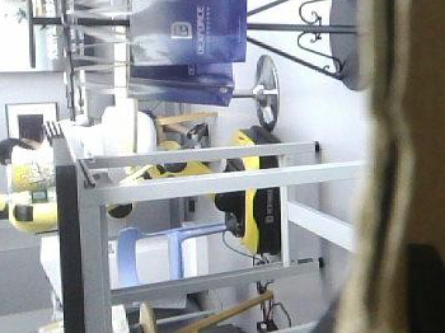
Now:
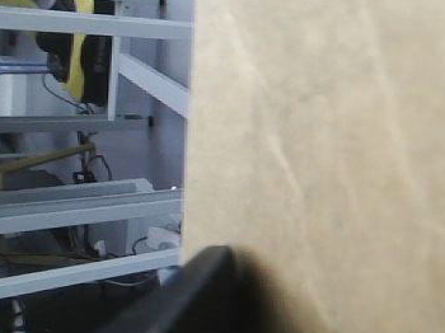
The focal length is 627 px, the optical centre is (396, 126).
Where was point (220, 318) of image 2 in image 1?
on the gripper
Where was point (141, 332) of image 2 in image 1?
on the gripper
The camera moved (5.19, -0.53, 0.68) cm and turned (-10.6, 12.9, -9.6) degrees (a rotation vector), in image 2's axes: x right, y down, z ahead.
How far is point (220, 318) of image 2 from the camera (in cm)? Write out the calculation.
Match in image 1: it moves with the camera, so can't triangulate
Depth: about 9.5 cm
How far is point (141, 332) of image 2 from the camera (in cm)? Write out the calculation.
Match in image 1: it moves with the camera, so can't triangulate
Depth: about 8.4 cm
